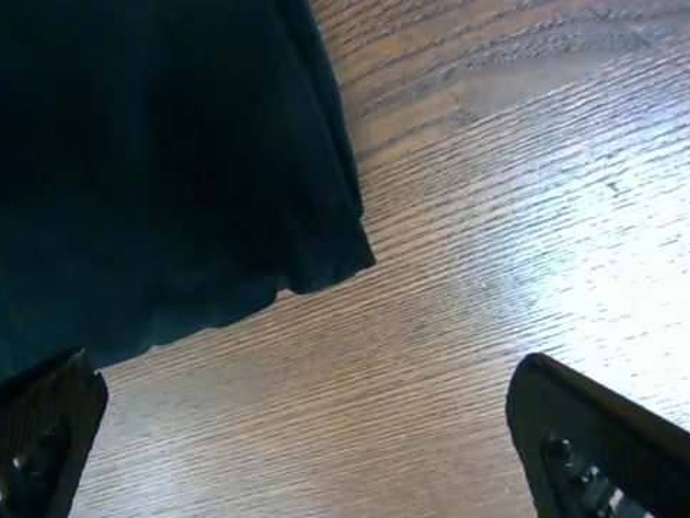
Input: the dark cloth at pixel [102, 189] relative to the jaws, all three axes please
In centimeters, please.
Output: To get to the dark cloth: 6.0 centimeters to the left, 3.2 centimeters up and 6.1 centimeters forward.
